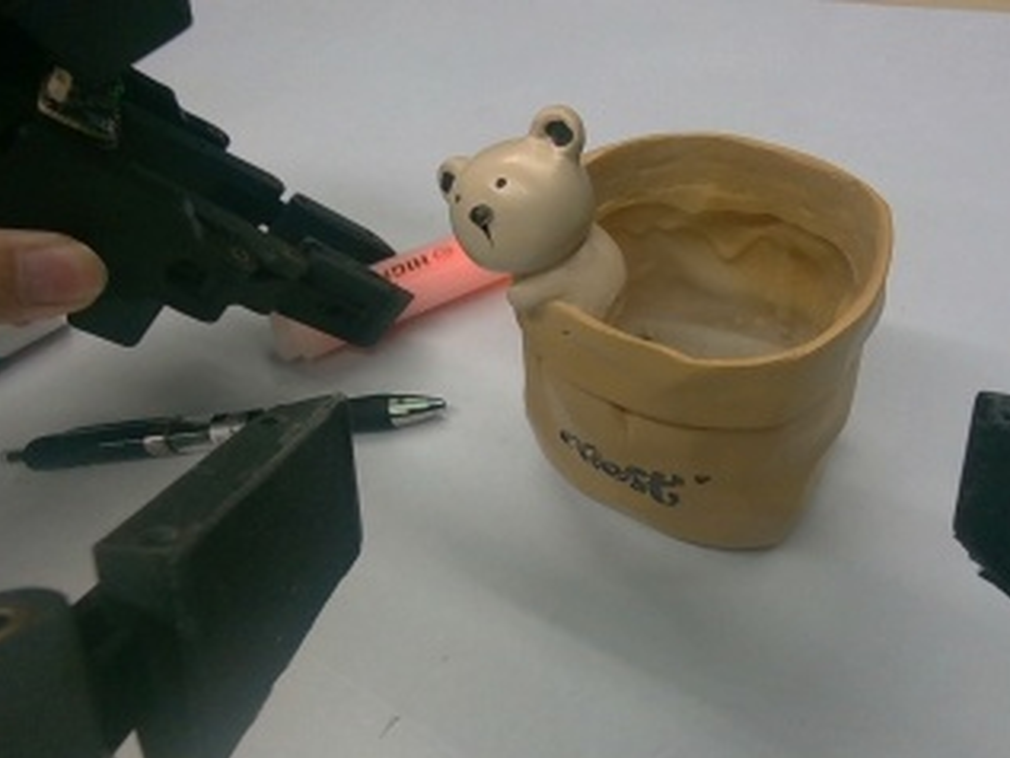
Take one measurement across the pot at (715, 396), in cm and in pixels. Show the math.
Real size ≈ 9.1 cm
Edges: (622, 508), (779, 149)
Size in pixels = √((779 − 622)² + (508 − 149)²) = 392 px
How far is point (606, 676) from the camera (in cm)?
16.1
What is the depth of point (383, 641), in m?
0.174
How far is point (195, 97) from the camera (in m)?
0.391
